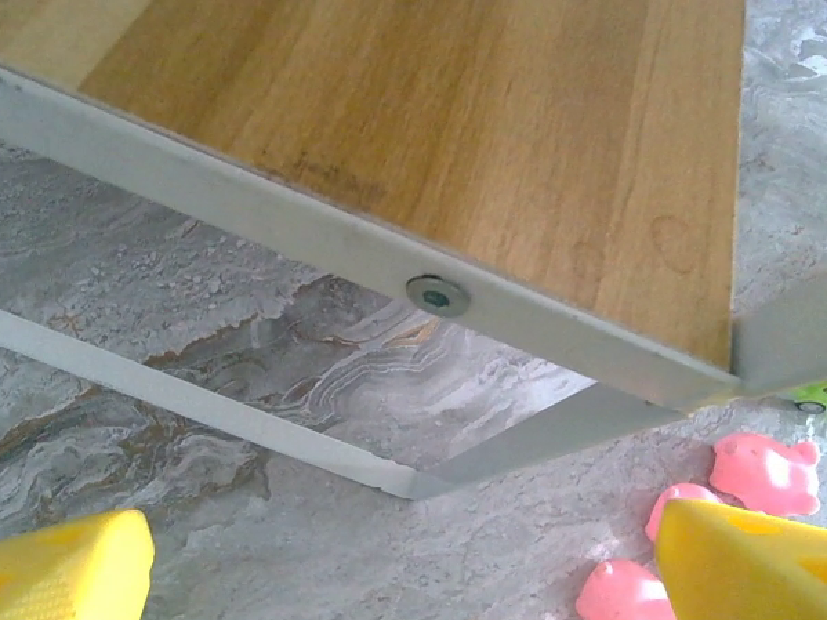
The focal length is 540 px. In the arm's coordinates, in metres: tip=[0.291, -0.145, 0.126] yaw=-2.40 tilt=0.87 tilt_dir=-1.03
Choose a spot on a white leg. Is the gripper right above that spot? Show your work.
White leg: pixel (779, 351)
Going straight down, the gripper lands at: (329, 549)
Gap right in the picture ≈ 0.030 m
Gap up in the picture ≈ 0.017 m
Picture right, in the arm's axes = (cos(yaw), sin(yaw)) = (cos(-2.40), sin(-2.40)) = (-0.737, -0.675)
Picture up, in the arm's axes = (-sin(yaw), cos(yaw)) = (0.675, -0.737)
Move = gap right × picture right + gap up × picture up = 0.030 × (-0.737, -0.675) + 0.017 × (0.675, -0.737) = (-0.011, -0.033) m
Goal = tip + move = (0.291, -0.145) + (-0.011, -0.033) = (0.280, -0.178) m
Distance to move = √((-0.011)² + (-0.033)²) = 0.035 m
Lined up (within 0.02 m)? 0.035 ≥ 0.02, so no
